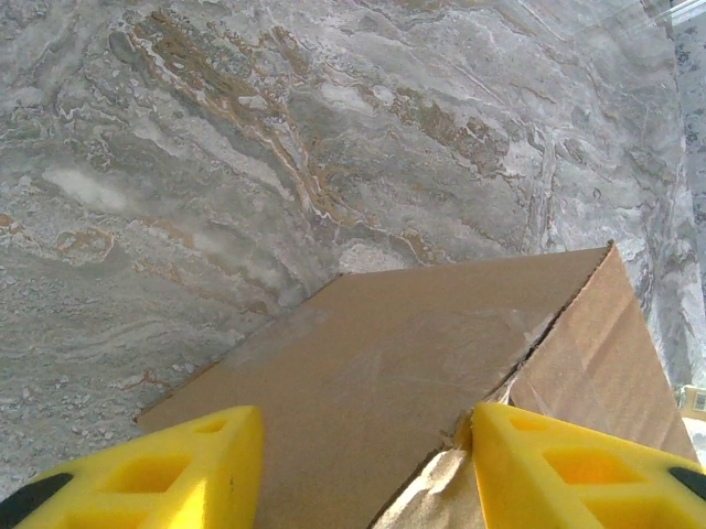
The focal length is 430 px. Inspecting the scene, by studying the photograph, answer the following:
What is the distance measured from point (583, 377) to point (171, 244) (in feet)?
0.612

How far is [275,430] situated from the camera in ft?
0.392

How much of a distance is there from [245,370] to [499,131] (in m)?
0.284

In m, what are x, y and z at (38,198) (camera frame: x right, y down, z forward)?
(-0.139, -0.029, 0.185)

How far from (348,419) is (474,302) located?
5.4cm

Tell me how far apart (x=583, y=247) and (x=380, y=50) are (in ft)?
0.879

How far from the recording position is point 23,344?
180 mm

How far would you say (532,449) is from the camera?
0.222 ft

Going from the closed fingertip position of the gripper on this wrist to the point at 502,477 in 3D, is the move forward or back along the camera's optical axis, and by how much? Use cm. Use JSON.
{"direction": "back", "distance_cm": 2.0}

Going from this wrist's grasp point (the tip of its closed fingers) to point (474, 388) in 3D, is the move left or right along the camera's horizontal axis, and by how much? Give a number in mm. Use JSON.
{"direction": "right", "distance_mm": 25}

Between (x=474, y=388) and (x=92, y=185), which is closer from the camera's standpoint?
(x=474, y=388)

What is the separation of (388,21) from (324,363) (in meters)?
0.254

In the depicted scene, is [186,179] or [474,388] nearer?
[474,388]

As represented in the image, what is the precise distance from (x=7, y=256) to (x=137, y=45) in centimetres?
11.5

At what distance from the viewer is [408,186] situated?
0.980ft

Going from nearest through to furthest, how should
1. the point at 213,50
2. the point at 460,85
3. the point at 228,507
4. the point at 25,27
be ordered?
the point at 228,507 < the point at 25,27 < the point at 213,50 < the point at 460,85

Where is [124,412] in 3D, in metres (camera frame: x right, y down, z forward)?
(-0.109, 0.068, 0.199)

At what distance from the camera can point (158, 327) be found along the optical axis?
0.209 m

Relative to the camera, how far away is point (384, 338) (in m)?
0.142

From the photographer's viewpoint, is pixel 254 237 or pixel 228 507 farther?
pixel 254 237

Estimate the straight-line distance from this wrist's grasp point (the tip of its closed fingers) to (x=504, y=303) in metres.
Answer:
0.058

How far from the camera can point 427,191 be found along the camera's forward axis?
12.14 inches

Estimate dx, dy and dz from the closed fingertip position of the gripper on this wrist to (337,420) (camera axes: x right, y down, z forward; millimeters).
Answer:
(-7, 5, 18)

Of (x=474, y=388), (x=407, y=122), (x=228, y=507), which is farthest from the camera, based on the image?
(x=407, y=122)

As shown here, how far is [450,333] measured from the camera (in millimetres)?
125

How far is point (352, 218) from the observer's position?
273 mm

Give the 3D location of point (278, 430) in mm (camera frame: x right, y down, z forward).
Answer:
(-22, 45, 119)
